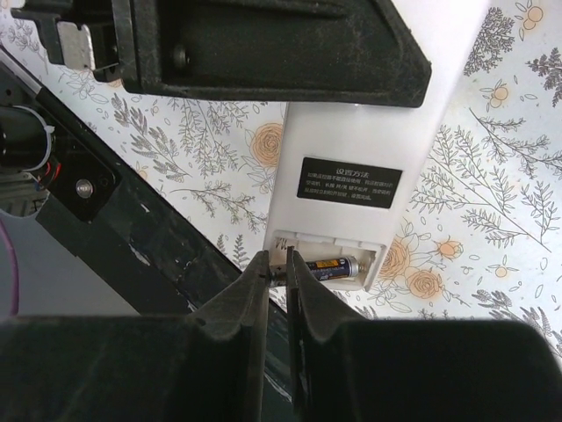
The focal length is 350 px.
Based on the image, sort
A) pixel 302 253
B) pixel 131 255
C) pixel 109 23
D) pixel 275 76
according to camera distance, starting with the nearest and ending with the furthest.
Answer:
pixel 109 23, pixel 275 76, pixel 302 253, pixel 131 255

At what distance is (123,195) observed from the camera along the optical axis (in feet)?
1.183

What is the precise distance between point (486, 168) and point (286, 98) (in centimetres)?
25.1

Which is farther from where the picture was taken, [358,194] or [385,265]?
[385,265]

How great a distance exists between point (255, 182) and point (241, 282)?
22.7 centimetres

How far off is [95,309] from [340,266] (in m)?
0.348

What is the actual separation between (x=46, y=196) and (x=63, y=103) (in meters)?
0.104

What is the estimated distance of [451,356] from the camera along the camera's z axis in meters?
0.032

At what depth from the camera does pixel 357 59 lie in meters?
0.099

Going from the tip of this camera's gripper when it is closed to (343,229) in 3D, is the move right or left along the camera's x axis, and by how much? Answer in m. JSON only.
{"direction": "right", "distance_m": 0.027}

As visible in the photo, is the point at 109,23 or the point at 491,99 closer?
the point at 109,23

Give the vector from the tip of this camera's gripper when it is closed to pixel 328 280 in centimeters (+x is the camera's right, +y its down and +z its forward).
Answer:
(2.3, 1.1, 0.8)

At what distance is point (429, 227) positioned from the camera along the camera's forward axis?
0.993 feet

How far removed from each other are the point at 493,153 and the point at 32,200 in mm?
469

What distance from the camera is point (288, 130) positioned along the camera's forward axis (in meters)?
0.120

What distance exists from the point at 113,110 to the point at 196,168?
10.4 cm

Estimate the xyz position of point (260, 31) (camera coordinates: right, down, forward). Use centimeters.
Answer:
(-0.6, -5.0, 9.3)

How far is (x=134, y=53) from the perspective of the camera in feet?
0.265

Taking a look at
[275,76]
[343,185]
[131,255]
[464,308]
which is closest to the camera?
[275,76]

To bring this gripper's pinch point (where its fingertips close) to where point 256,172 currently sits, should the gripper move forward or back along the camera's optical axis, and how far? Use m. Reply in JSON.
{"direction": "forward", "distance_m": 0.176}

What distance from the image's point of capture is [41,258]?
0.394 m

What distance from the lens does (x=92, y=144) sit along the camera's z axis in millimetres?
358

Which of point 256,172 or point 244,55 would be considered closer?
point 244,55

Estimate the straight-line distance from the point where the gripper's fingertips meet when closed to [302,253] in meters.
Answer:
0.012

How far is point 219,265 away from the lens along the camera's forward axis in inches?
13.90

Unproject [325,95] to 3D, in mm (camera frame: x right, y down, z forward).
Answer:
(13, -35, 102)

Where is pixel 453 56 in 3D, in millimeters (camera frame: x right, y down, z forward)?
(53, -48, 104)
